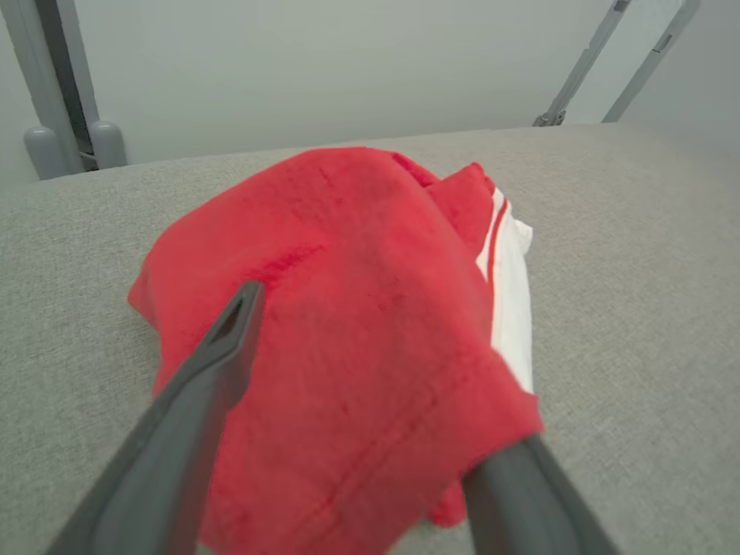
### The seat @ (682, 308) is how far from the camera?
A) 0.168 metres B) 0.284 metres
B) 0.284 metres

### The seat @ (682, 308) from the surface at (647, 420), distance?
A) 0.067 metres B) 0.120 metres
B) 0.120 metres

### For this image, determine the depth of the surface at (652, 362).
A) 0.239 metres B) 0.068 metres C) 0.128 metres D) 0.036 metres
A) 0.239 metres

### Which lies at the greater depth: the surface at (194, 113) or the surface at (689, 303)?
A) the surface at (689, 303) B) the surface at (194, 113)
B) the surface at (194, 113)

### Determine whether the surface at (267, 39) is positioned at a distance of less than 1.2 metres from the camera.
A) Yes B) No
A) Yes

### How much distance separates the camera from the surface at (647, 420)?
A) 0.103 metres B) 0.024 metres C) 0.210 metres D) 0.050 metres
C) 0.210 metres

